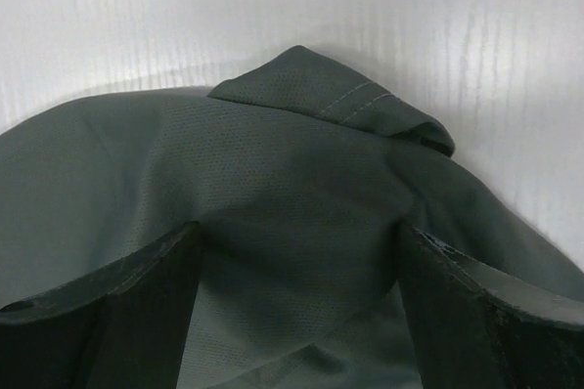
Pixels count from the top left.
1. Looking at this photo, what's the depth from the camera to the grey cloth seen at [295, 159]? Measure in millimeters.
138 mm, roughly.
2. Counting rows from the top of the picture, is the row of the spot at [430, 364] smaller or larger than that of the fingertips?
The row number is larger for the spot at [430, 364].
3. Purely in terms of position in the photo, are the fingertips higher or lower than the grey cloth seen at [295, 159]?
The fingertips are lower in the photo.
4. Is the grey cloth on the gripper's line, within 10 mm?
no
